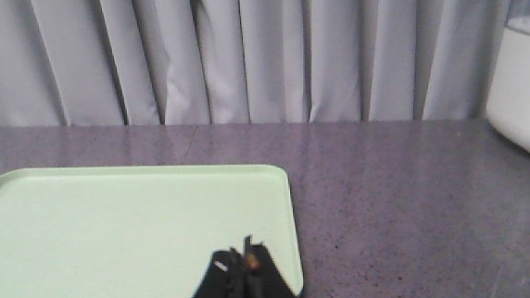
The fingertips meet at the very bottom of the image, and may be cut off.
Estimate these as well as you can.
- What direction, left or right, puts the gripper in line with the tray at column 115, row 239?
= left
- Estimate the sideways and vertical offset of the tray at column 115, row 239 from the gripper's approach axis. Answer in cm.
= 13 left, 17 down
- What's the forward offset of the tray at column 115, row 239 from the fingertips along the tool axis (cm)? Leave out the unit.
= 32
